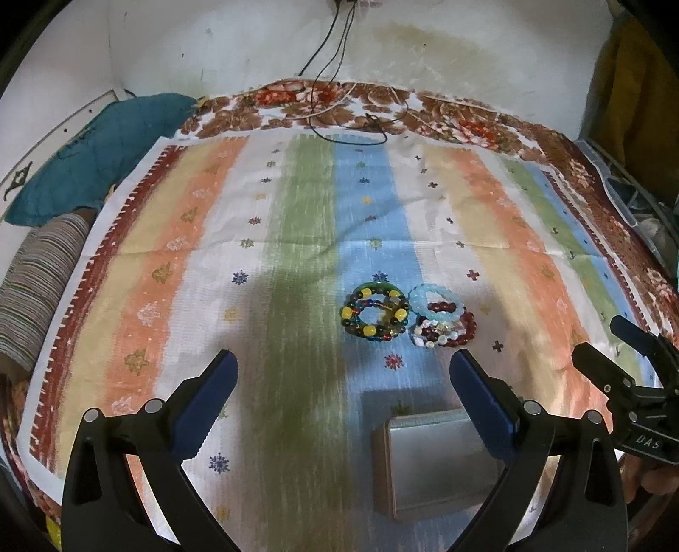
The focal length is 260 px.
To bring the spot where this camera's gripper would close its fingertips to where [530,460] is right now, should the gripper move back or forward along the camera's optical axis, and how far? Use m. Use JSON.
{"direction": "back", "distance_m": 0.086}

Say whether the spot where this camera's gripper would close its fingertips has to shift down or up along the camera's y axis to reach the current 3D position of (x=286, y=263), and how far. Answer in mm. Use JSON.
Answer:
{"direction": "up", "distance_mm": 59}

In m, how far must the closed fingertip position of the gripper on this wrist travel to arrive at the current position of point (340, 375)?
0.15

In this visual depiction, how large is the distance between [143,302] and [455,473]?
442 millimetres

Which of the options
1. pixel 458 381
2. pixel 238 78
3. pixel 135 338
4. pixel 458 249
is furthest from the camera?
pixel 238 78

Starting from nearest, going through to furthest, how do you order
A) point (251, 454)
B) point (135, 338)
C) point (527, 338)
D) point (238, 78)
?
point (251, 454)
point (135, 338)
point (527, 338)
point (238, 78)

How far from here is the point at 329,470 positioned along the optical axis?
0.20m

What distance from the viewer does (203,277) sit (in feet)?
1.06

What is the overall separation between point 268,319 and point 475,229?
376mm

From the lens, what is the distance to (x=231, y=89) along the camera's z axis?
27.72 inches

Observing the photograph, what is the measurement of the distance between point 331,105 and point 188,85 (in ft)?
1.90

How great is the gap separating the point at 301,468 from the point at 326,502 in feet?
0.14

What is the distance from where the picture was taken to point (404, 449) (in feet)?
0.71

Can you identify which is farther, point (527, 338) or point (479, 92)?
point (479, 92)

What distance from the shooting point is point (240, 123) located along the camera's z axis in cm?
62.2

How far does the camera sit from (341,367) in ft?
0.89

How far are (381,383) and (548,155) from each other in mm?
1062

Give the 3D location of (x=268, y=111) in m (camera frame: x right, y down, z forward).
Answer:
(-0.233, -0.524, 0.660)

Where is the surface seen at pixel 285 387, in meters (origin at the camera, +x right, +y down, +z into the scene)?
(-0.060, 0.110, 0.249)

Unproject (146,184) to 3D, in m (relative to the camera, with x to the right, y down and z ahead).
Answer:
(-0.467, -0.227, 0.456)

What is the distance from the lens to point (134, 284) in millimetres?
303

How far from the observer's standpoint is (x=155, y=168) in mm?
498

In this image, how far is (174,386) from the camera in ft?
0.75

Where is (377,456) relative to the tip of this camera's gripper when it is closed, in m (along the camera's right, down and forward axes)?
(0.032, 0.132, 0.076)

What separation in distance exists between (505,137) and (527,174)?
0.678 ft

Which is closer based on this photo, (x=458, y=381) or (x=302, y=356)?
(x=458, y=381)

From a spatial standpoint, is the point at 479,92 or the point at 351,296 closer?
the point at 351,296
